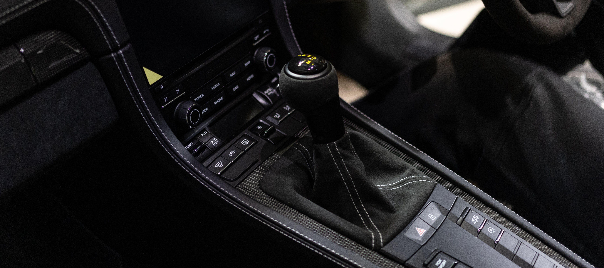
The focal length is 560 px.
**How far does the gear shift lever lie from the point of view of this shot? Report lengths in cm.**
about 53.1cm

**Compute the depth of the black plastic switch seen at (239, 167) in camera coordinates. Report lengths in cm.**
about 61.9cm

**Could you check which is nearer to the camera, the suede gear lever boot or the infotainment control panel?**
the suede gear lever boot

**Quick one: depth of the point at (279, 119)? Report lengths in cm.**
about 67.6cm

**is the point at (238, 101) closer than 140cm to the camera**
yes

